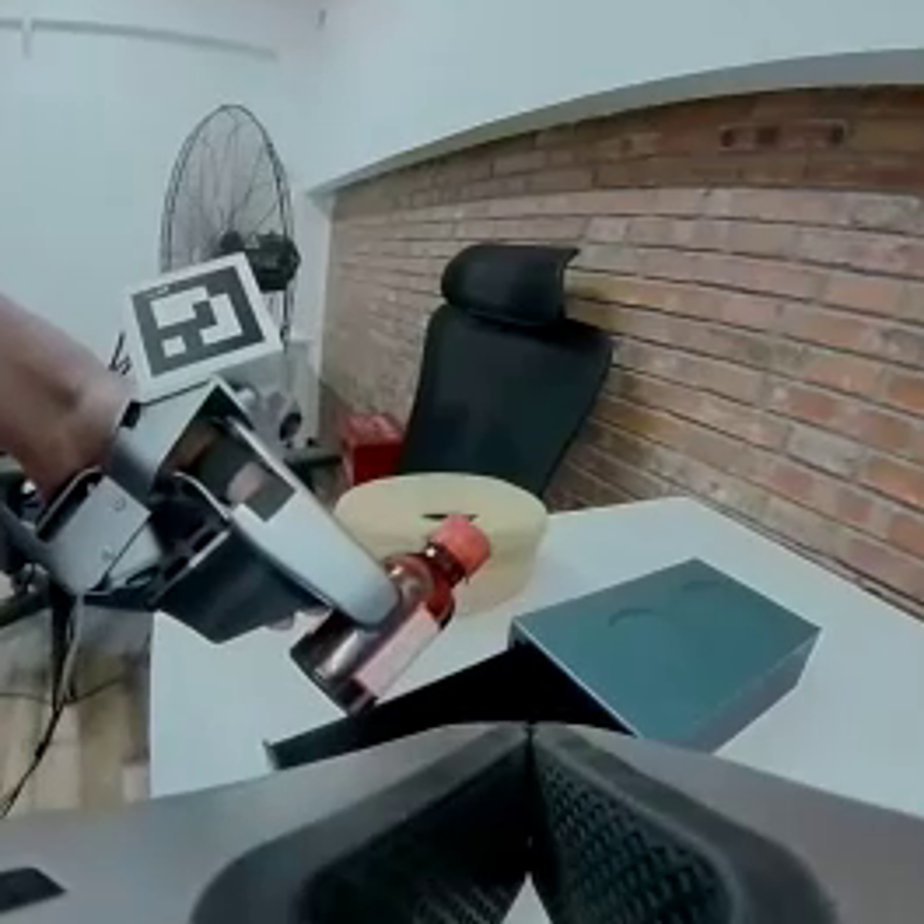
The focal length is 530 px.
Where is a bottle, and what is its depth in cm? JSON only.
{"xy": [351, 656], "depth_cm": 21.4}
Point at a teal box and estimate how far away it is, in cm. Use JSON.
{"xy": [677, 652], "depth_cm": 39.3}
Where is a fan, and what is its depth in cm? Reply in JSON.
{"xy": [201, 229], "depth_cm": 218.9}
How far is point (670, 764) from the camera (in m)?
0.09
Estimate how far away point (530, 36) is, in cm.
98.0
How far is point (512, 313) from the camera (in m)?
1.06
